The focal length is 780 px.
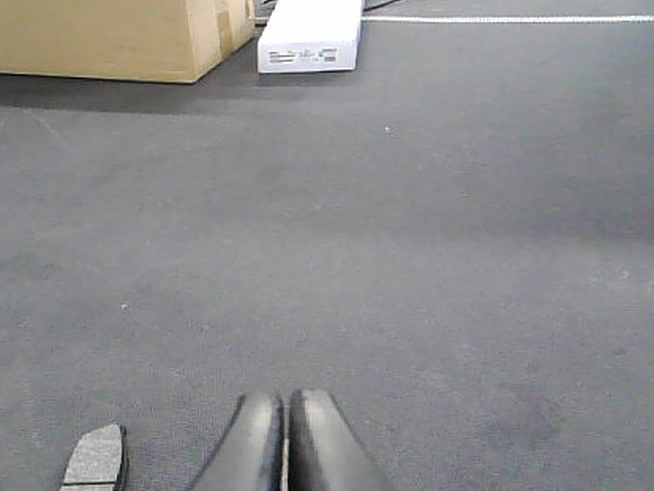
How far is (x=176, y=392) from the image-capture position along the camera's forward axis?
533mm

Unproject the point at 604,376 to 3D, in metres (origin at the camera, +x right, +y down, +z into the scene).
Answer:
(0.183, 0.087, 0.533)

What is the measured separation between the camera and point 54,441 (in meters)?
0.497

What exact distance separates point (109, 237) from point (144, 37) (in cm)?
46.1

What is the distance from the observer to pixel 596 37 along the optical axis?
1192 mm

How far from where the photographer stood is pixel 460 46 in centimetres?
119.4

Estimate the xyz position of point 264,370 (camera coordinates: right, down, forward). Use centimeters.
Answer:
(-4.4, 8.9, 55.1)

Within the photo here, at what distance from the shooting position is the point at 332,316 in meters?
0.603

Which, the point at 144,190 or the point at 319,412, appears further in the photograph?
the point at 144,190

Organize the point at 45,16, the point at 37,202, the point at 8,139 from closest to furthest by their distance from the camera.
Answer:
the point at 37,202 < the point at 8,139 < the point at 45,16

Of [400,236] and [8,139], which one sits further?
[8,139]

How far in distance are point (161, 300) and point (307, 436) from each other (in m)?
0.539

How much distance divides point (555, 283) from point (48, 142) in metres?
0.628

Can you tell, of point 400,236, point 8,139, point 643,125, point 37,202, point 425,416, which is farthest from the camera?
point 8,139

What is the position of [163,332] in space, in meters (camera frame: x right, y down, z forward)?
(-0.126, 0.067, 0.594)

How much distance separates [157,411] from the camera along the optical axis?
1.700ft

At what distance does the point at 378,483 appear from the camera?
0.313 feet

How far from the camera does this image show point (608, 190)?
764 mm

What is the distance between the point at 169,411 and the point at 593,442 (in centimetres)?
26.7

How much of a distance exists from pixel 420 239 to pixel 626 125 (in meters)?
0.343

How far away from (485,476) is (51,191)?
1.848 ft

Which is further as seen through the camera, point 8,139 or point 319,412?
point 8,139

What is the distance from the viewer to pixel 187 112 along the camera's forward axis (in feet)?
3.310
